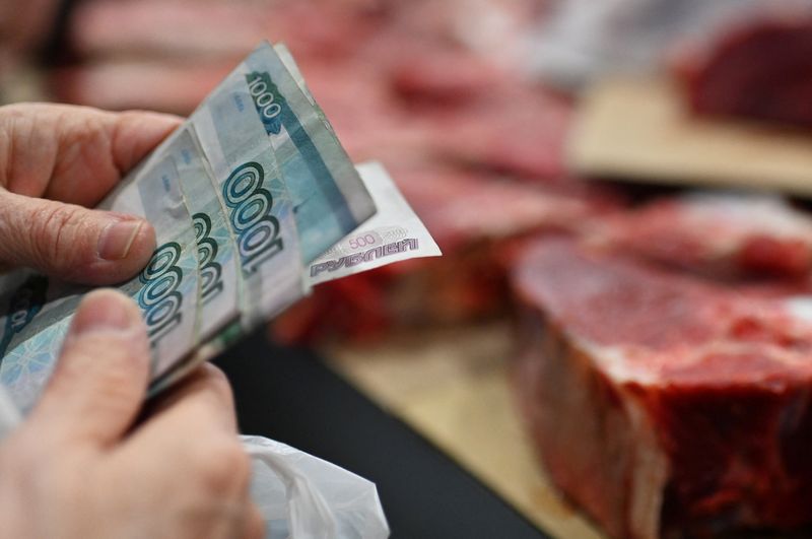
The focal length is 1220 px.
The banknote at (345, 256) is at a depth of 40.6 centimetres.
